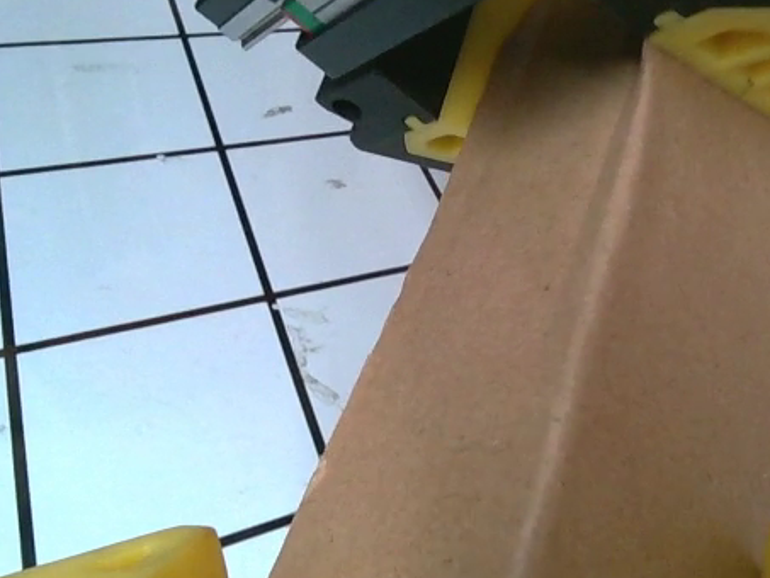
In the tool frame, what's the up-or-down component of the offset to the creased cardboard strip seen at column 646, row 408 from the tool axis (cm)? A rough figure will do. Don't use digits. two centimetres up
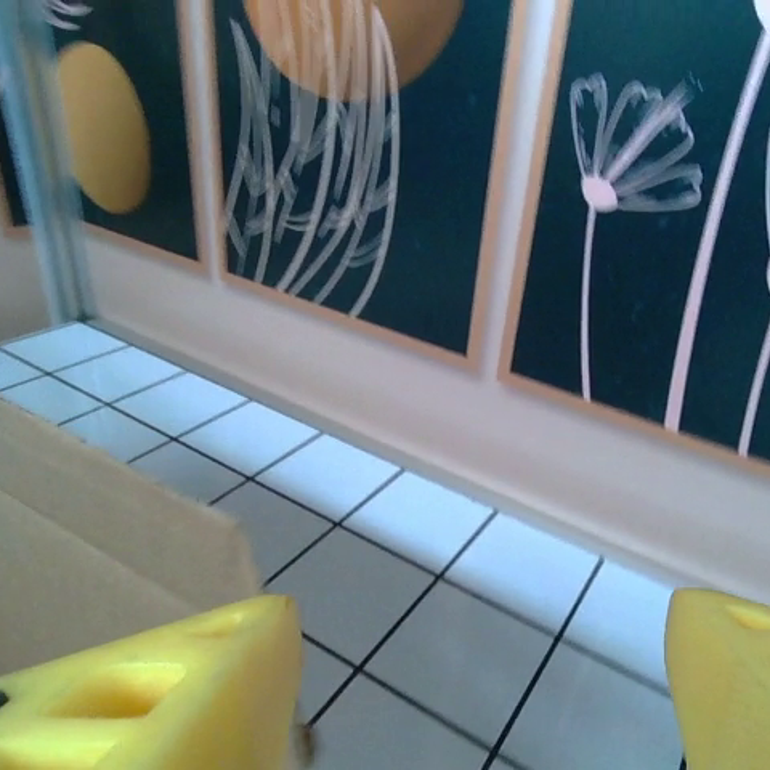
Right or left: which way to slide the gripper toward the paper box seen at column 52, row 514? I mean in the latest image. left
